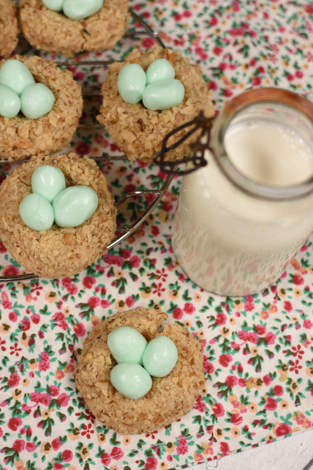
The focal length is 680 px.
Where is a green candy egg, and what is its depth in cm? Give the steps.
Pixel: (74, 205)
Edges: (54, 220), (95, 191)
Apparent size = sqrt((95 - 54)^2 + (220 - 191)^2) = 50 px
Actual size: about 2.3 cm
Depth = focal length * actual size / apparent size = 680 * 2.3 / 50 = 31.3 cm
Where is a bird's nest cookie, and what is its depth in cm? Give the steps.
Pixel: (162, 388)
Edges: (75, 380), (202, 371)
Apparent size = sqrt((202 - 75)^2 + (380 - 371)^2) = 127 px
Actual size: about 6.1 cm
Depth = focal length * actual size / apparent size = 680 * 6.1 / 127 = 32.7 cm
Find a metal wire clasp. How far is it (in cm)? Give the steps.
Pixel: (194, 147)
Edges: (164, 172), (213, 117)
Apparent size = sqrt((213 - 164)^2 + (172 - 117)^2) = 74 px
Actual size: about 2.9 cm
Depth = focal length * actual size / apparent size = 680 * 2.9 / 74 = 26.6 cm
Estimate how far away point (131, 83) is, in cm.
33.7
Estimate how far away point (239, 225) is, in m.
0.285
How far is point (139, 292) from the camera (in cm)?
36.8
